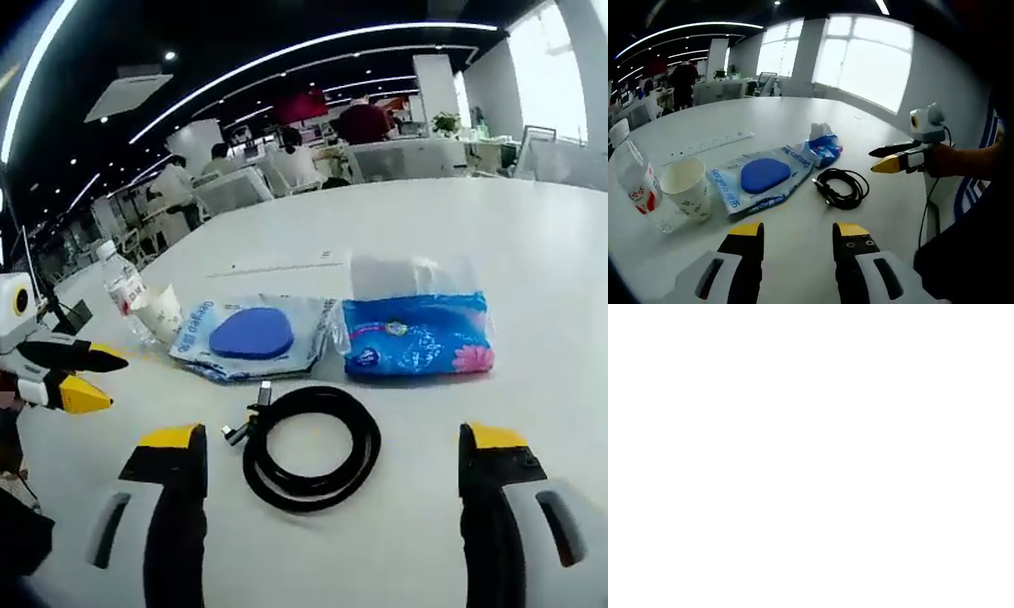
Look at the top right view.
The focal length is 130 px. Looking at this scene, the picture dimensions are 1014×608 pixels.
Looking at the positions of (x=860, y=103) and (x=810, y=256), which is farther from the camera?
(x=860, y=103)

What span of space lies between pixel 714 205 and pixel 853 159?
36.8cm

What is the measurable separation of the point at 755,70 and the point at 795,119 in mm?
4552

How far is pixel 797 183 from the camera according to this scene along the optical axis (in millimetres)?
259

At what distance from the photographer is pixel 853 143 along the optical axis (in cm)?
46.7

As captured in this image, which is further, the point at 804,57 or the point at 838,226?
the point at 804,57

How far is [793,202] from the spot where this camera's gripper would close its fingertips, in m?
0.111

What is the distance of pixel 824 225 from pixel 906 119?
206.4 cm

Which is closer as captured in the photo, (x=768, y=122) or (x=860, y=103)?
(x=768, y=122)

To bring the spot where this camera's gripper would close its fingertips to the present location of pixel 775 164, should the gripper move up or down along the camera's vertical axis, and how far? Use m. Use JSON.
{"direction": "up", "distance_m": 0.042}

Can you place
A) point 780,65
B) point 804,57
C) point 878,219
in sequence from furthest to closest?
point 780,65 → point 804,57 → point 878,219

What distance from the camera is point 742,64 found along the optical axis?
3750mm

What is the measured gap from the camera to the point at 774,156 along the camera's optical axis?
0.303 m

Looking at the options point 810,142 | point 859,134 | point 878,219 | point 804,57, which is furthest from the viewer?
point 804,57

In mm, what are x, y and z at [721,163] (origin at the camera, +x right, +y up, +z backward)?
(-193, -6, -272)

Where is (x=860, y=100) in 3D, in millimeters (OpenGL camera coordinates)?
(954, 1020, -1982)

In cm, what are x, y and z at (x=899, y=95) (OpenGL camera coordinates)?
(141.1, 98.5, -146.8)

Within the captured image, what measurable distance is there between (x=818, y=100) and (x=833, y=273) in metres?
1.096

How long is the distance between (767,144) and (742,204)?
20.9 cm

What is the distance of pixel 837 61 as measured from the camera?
2047mm

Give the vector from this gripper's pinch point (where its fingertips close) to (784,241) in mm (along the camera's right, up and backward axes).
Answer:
(-26, -67, -46)

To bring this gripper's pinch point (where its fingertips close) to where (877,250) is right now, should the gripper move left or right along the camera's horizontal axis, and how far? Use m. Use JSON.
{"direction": "right", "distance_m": 0.046}

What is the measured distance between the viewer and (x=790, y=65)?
9.337 feet

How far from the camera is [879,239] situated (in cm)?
18.5

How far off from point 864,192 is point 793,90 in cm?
148.9

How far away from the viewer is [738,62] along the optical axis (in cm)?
380.1

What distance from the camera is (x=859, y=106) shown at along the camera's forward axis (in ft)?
6.677
